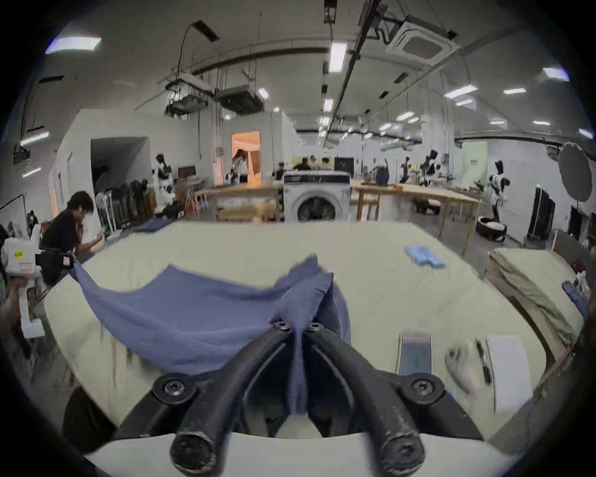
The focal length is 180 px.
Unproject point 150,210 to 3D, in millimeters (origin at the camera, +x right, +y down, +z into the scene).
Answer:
(-4113, -793, 3746)

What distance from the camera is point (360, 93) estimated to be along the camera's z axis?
625.1 centimetres

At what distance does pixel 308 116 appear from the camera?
7024 mm

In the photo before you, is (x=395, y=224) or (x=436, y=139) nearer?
(x=395, y=224)

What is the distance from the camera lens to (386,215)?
356.6cm

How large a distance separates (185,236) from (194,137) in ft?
20.674

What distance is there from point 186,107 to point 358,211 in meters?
6.225

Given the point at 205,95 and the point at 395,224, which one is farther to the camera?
the point at 205,95

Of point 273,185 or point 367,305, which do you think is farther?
point 273,185

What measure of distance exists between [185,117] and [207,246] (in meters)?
6.904

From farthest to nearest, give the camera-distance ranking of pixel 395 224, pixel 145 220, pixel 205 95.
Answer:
pixel 205 95
pixel 145 220
pixel 395 224

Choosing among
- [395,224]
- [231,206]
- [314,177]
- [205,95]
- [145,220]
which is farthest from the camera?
[205,95]

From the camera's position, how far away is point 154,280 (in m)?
0.492

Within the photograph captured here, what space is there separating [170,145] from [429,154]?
8682mm

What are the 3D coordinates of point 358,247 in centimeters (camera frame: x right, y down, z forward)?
(26.0, 3.8, 73.6)

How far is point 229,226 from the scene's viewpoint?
1054 millimetres

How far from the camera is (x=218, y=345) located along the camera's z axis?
30.0 centimetres

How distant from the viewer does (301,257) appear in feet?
2.207

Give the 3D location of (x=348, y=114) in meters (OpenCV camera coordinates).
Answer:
(2.393, -5.870, 6.828)

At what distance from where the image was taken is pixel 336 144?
717.3cm

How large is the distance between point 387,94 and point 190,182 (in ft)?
30.727

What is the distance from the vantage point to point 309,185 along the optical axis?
1472 millimetres

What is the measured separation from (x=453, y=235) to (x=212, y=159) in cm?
699.6
